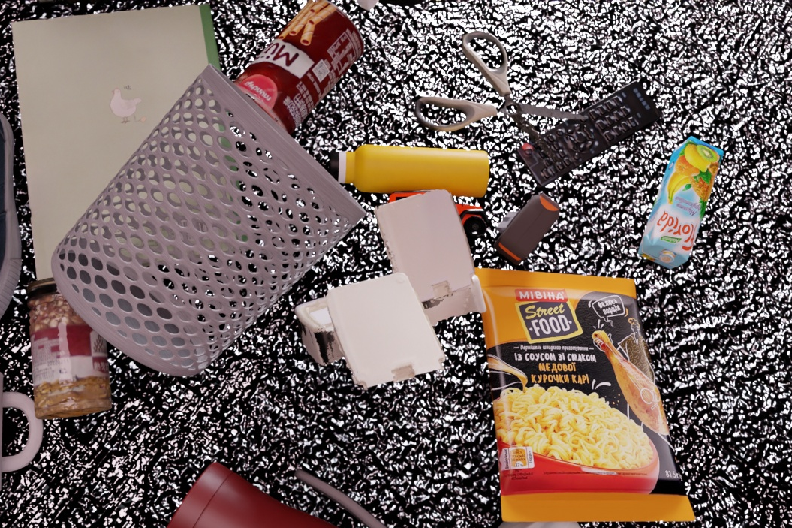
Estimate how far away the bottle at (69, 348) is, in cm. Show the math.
Endpoints: (50, 277), (61, 418)
Real size: about 11.3 cm
Size in pixels = sqrt((61 - 50)^2 + (418 - 277)^2) = 141 px
Focal length: about 690 px
Distance from the camera = focal length * real size / size in pixels = 690 * 11.3 / 141 = 55.3 cm
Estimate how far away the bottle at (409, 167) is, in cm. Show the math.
Endpoints: (329, 167), (489, 174)
Real size: about 14.6 cm
Size in pixels = sqrt((489 - 329)^2 + (174 - 167)^2) = 160 px
Distance from the camera = focal length * real size / size in pixels = 690 * 14.6 / 160 = 63.0 cm
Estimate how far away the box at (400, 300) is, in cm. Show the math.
Endpoints: (449, 192), (315, 361)
Real size: about 16.2 cm
Size in pixels = sqrt((449 - 315)^2 + (361 - 192)^2) = 216 px
Distance from the camera = focal length * real size / size in pixels = 690 * 16.2 / 216 = 51.8 cm
